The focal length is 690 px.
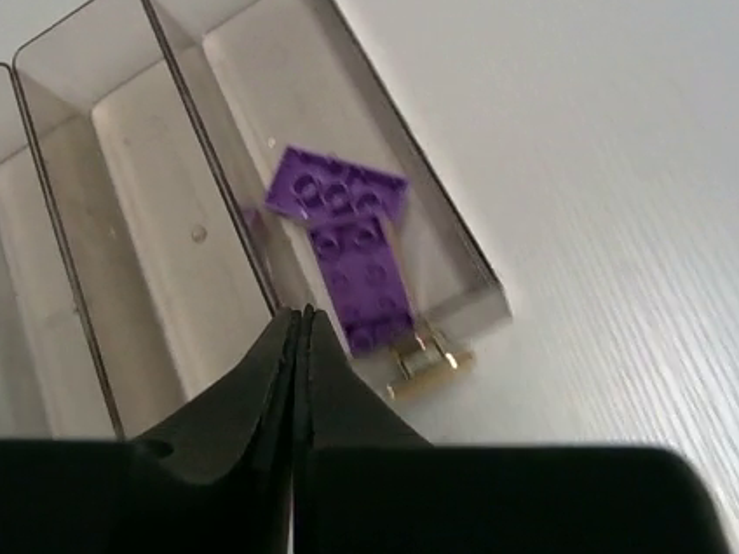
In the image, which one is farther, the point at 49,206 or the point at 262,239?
the point at 262,239

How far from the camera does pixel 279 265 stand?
33.2cm

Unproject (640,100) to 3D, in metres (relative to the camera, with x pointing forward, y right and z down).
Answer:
(0.305, 0.120, -0.078)

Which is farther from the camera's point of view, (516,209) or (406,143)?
(406,143)

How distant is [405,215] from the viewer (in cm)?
32.2

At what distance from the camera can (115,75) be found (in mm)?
378

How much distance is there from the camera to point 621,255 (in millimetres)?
292

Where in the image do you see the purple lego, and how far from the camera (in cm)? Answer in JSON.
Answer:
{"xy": [340, 241], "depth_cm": 27.9}

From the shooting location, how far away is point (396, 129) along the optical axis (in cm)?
33.3

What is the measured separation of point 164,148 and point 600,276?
0.765 feet

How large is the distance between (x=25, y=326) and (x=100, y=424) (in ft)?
0.250

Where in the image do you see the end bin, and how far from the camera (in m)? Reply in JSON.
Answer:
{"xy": [277, 67], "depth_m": 0.361}

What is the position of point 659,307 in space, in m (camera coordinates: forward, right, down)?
(0.284, 0.118, 0.012)

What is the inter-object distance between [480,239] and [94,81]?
23.5 cm

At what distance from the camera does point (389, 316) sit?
292 millimetres

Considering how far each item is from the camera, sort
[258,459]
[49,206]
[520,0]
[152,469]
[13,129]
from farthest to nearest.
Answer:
[13,129]
[520,0]
[49,206]
[258,459]
[152,469]

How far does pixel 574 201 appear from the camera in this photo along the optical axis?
0.303 m

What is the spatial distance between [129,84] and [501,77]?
21.1cm

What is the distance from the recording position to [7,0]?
43.4cm
